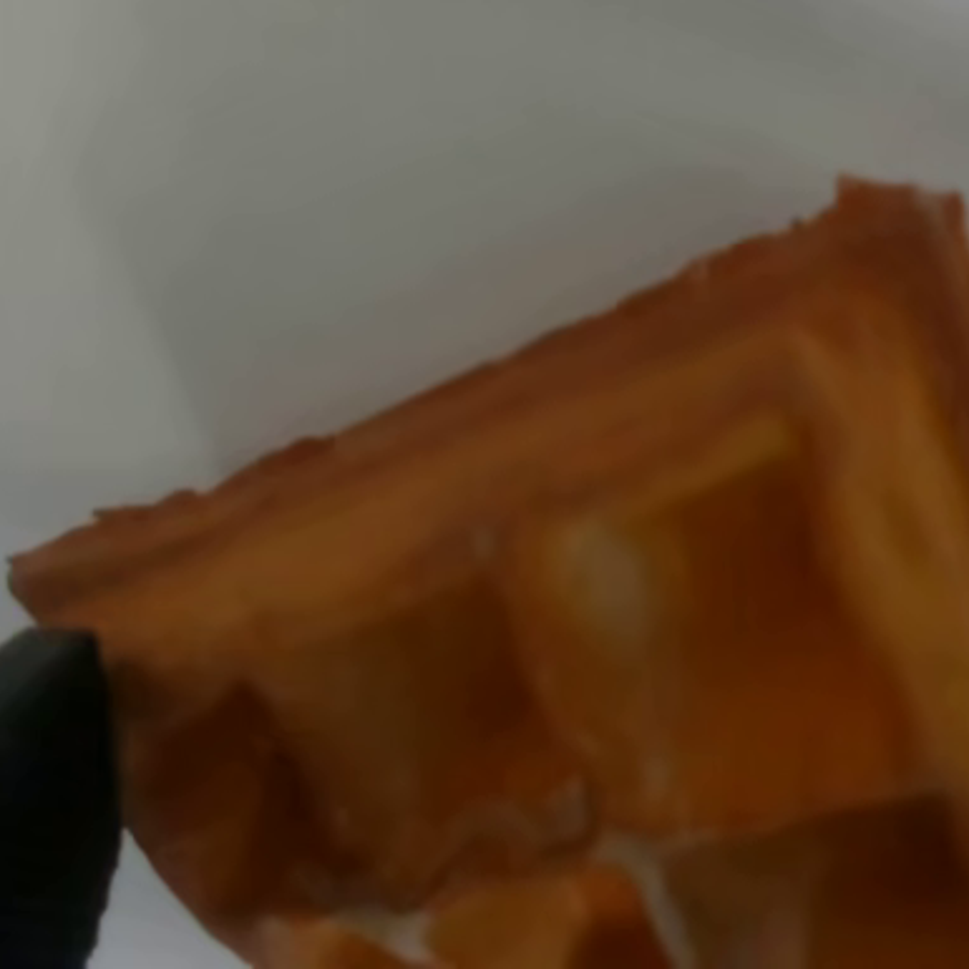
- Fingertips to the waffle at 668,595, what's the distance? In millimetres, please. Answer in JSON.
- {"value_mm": 24}
